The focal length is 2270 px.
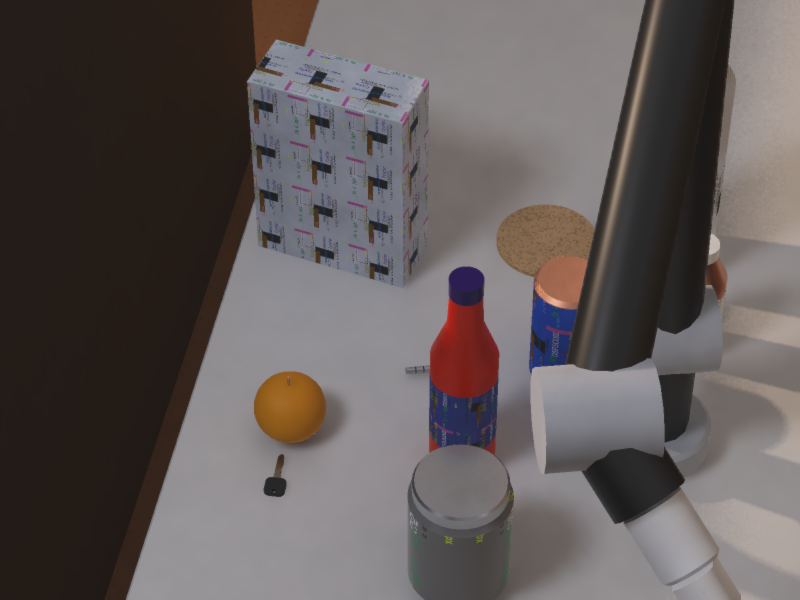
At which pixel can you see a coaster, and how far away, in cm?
(543, 236), 224.6 cm

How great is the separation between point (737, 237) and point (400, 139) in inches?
15.46

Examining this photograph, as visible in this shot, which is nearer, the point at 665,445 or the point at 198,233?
the point at 665,445

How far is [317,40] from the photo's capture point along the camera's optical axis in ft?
8.073

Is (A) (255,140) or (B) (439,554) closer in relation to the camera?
(B) (439,554)

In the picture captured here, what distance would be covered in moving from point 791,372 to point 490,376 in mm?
340

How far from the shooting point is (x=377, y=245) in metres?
2.173

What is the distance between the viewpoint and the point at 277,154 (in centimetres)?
213.9

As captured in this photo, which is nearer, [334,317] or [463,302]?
[463,302]

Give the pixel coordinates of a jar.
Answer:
(459, 525)

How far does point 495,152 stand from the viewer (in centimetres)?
233.6

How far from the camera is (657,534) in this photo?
1552 millimetres

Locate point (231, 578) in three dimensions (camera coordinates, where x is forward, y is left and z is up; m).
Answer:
(1.962, 0.146, -0.241)

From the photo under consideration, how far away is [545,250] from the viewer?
2232mm

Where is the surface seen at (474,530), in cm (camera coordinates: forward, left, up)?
(185.9, -6.1, -18.9)

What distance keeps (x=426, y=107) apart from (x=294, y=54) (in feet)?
0.436

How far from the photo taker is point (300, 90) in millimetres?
2077

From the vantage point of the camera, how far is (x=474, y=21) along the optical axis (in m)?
2.482

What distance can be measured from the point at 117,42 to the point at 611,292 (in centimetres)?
121.4
